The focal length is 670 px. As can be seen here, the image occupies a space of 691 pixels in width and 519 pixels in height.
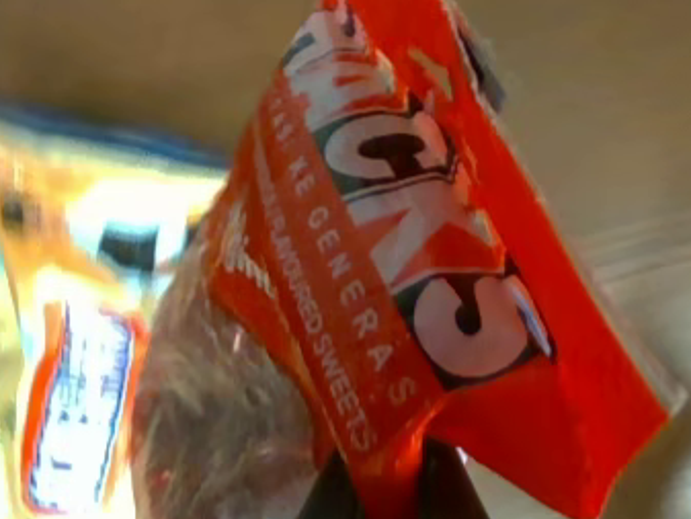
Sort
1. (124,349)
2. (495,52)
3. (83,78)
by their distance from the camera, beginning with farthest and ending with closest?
(495,52)
(83,78)
(124,349)

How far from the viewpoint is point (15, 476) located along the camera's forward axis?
0.26 meters

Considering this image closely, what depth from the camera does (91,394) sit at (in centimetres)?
26.9

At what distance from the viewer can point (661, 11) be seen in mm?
355

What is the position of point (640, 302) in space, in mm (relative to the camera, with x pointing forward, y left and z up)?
(353, -162, -24)

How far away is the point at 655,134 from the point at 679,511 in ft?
0.69

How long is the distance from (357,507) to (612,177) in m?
0.32

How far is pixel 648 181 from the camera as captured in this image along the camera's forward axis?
0.35m

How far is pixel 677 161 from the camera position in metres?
0.36

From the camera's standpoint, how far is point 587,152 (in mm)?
347

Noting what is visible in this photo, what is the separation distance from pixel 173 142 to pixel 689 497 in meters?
0.33

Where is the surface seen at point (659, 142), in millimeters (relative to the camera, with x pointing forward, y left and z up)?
(355, -174, 65)

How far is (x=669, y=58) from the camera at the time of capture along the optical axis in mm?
355

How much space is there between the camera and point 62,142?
270mm

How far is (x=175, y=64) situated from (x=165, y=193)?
0.226 ft

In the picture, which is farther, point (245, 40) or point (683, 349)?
point (683, 349)

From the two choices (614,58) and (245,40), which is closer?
(245,40)

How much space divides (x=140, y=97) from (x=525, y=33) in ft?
0.64

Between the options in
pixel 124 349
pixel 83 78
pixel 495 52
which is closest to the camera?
pixel 124 349

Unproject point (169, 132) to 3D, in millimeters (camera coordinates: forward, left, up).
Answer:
(309, 80, 58)

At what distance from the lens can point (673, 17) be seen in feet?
1.17
